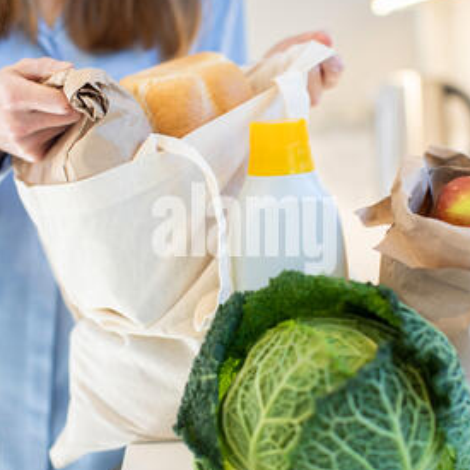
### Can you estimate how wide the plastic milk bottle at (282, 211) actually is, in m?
Just about 0.094 metres.

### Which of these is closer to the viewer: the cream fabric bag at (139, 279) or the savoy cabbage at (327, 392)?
The closer one is the savoy cabbage.

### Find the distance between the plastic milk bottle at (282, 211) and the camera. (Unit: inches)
The camera is 37.7 inches from the plastic milk bottle at (282, 211).

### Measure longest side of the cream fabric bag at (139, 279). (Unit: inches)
17.2 inches.

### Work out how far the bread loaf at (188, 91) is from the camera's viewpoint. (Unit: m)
Approximately 1.045 metres.

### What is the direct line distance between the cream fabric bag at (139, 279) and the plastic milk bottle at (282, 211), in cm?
~14.3 centimetres

